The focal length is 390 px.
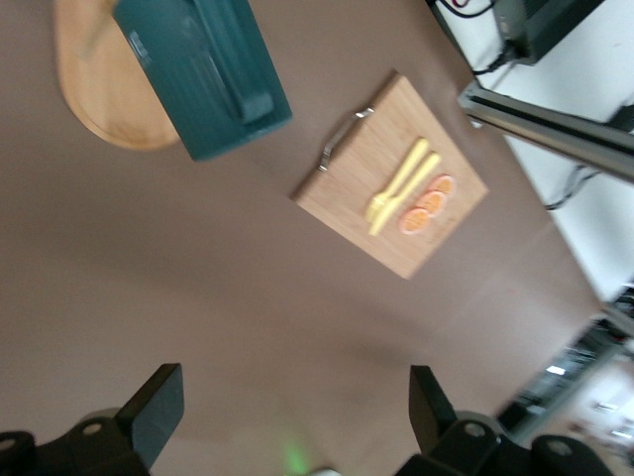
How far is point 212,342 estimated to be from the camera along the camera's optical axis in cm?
67.1

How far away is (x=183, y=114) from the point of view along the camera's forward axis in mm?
231

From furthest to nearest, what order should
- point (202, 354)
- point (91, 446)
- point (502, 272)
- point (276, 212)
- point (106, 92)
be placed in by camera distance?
point (502, 272) → point (202, 354) → point (276, 212) → point (106, 92) → point (91, 446)

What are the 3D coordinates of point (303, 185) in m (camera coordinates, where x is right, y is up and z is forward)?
(-0.025, 0.085, 0.582)

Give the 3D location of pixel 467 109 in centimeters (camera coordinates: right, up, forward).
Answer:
(24.0, 21.7, 62.4)

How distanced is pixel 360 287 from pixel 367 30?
17.70 inches

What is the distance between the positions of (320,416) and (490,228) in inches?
23.88

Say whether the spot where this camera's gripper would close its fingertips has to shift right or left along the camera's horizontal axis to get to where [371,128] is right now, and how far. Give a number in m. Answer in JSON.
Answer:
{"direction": "right", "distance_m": 0.086}

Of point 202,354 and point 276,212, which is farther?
point 202,354

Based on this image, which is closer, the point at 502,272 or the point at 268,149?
the point at 268,149

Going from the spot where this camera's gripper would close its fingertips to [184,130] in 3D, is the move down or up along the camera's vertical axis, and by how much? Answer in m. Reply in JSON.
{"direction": "up", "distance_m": 0.132}

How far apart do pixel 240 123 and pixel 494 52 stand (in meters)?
0.560

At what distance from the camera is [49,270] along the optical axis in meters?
0.485

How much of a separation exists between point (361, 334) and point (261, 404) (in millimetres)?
262

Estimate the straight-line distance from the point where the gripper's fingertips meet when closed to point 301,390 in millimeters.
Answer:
746

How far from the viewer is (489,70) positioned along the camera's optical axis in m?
0.611

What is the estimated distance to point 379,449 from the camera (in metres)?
1.218

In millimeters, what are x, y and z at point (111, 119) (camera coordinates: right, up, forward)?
(-230, 135, 420)

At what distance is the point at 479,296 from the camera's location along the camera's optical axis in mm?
980

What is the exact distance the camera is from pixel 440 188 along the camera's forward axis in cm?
68.1

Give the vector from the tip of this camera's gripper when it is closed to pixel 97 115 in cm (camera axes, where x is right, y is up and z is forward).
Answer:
(-23.1, 20.0, 24.9)

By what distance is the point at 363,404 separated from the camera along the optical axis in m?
1.012

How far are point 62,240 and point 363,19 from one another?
18.53 inches

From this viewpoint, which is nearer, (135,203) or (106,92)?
(106,92)

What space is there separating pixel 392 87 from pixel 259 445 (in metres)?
0.828

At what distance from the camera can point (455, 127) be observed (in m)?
0.647

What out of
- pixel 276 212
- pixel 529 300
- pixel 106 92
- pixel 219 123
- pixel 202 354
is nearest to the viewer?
pixel 219 123
